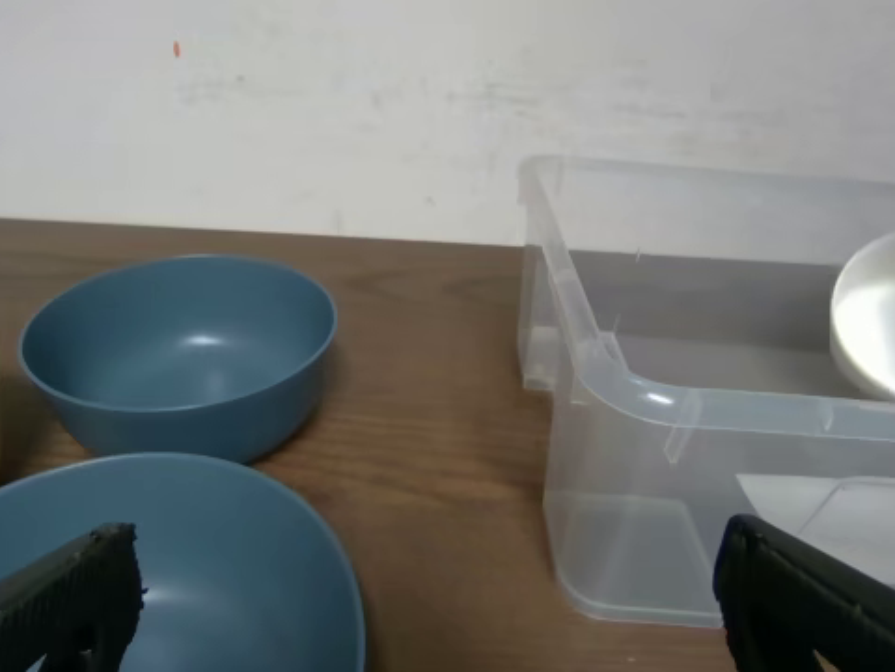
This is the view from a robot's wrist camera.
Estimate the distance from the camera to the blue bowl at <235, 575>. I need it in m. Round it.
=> 0.26 m
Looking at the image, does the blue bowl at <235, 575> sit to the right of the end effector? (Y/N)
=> N
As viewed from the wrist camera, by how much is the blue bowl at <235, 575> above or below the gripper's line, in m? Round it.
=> down by 0.13 m
